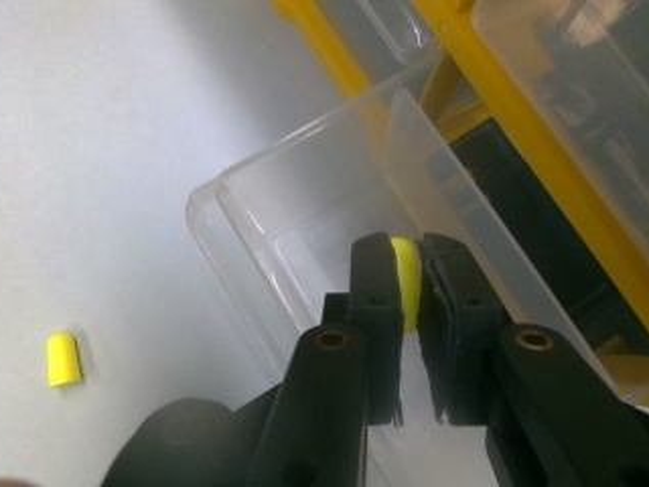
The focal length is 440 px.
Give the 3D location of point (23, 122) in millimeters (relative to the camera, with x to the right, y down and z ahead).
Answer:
(-160, -64, 250)

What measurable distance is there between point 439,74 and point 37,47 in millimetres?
233

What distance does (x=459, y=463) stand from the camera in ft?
0.678

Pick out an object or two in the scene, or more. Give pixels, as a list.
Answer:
- clear drawer (286,244)
- little yellow plug (404,274)

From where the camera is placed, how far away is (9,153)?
0.807ft

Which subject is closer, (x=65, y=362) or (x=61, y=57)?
(x=65, y=362)

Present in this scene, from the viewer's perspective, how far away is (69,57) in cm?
25.8

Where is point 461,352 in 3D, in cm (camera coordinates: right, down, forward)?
(2.3, 1.8, 7.3)

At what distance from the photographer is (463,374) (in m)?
0.073

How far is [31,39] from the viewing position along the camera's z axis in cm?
26.1

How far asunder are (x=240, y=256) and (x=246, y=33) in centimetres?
13.2

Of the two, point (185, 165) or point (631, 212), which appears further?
point (185, 165)

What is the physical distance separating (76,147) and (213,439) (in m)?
0.237

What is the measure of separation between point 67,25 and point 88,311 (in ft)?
0.536

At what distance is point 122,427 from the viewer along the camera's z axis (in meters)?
0.216

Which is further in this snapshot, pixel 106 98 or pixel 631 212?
pixel 106 98

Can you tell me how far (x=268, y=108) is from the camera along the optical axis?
24.9cm

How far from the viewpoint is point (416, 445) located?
0.209 meters
